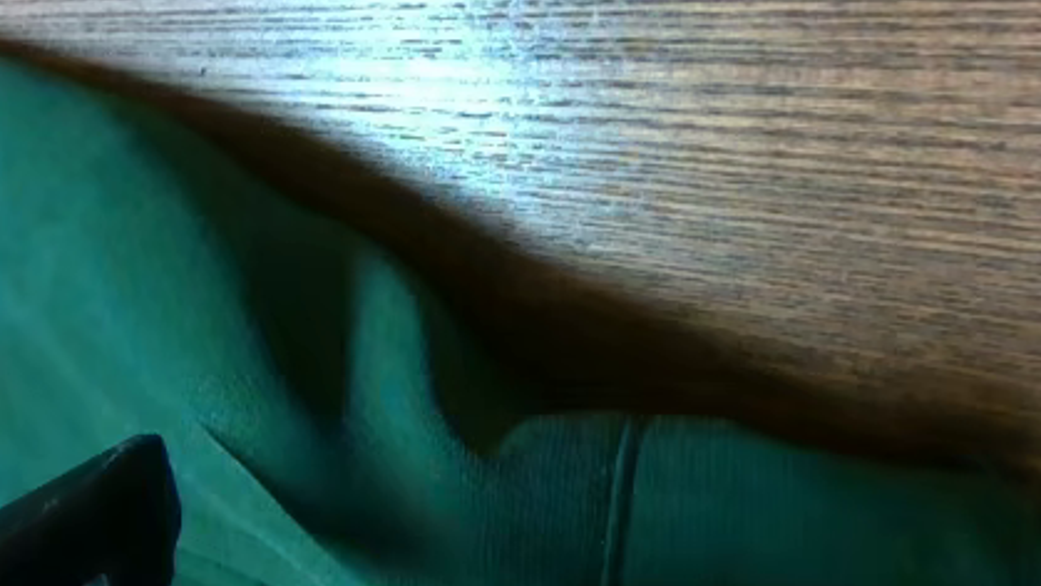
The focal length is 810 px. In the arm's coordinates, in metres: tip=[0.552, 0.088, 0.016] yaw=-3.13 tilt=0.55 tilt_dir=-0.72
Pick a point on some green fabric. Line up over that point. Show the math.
Green fabric: pixel (63, 294)
Spot straight below the gripper: (598, 452)
Offset right in the picture ≈ -0.114 m
Offset up in the picture ≈ 0.008 m
Picture right, in the arm's axes = (cos(yaw), sin(yaw)) = (cos(-3.13), sin(-3.13)) = (-1.000, -0.012)
Picture up, in the arm's axes = (-sin(yaw), cos(yaw)) = (0.012, -1.000)
Move = offset right × picture right + offset up × picture up = -0.114 × (-1.000, -0.012) + 0.008 × (0.012, -1.000) = (0.114, -0.007) m
Target = tip + move = (0.552, 0.088) + (0.114, -0.007) = (0.666, 0.081) m
Distance to move = √(0.114² + (-0.007)²) = 0.114 m
Already lined up (within 0.02 m)? 0.114 ≥ 0.02, so no
